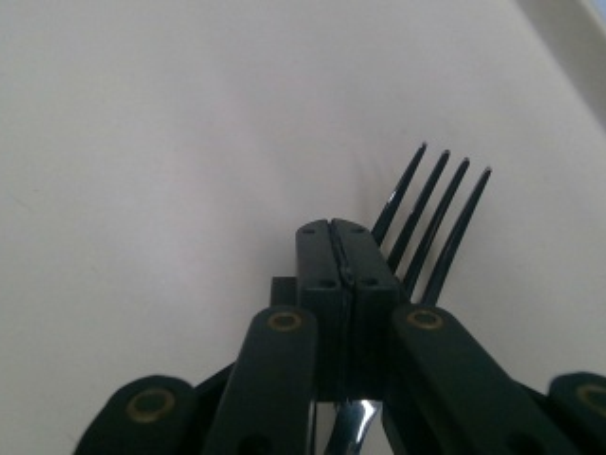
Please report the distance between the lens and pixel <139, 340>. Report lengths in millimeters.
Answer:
around 109 mm
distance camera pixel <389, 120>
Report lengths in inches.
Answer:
around 4.9 in
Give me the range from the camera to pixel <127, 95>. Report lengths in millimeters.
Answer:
around 122 mm
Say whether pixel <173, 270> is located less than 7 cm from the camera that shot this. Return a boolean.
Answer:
false
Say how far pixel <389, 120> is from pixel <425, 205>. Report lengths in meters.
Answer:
around 0.028 m
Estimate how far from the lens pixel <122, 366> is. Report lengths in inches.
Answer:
around 4.2 in
